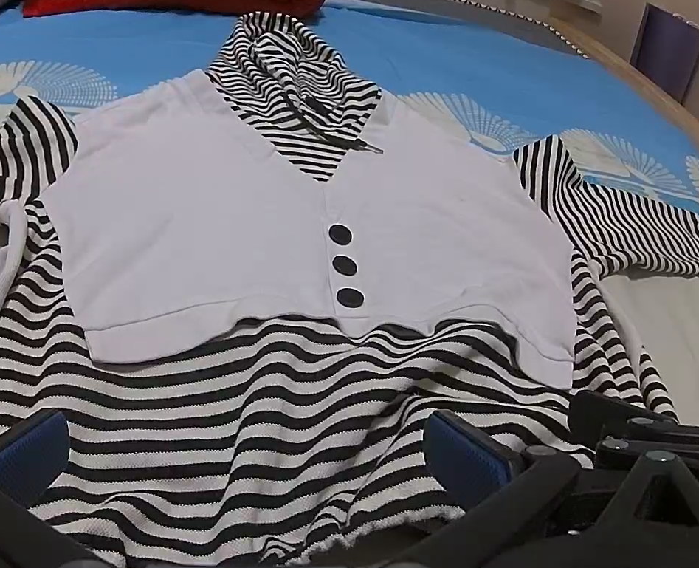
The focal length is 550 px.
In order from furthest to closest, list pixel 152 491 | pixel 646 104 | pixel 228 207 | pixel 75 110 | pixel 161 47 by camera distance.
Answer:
pixel 646 104
pixel 161 47
pixel 75 110
pixel 228 207
pixel 152 491

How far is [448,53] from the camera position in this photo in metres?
0.98

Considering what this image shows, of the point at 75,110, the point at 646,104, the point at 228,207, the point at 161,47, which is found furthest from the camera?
the point at 646,104

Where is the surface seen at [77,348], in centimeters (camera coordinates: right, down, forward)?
(-16.7, 4.1, 30.8)

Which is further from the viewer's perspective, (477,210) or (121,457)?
(477,210)

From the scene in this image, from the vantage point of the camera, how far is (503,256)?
476 mm

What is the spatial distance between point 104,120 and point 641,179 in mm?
747

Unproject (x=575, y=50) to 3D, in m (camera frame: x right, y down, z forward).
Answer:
(0.639, -0.614, 1.309)

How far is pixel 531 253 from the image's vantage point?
488 millimetres

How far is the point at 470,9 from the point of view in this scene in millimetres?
1339

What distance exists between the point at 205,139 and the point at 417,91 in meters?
0.38

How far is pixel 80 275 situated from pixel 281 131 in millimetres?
297

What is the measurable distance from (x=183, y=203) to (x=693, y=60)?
1570 mm

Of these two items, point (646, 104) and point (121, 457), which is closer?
point (121, 457)

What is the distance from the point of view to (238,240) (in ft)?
1.38

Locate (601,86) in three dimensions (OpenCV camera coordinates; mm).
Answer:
(590, -432, 1096)

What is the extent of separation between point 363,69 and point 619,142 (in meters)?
0.46

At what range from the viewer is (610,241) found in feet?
1.75

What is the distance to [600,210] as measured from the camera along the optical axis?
0.57m

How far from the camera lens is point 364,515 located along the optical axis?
0.24m

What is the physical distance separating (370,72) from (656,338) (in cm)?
57.5

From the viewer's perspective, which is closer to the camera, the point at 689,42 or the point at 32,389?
the point at 32,389

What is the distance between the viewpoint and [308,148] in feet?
1.82
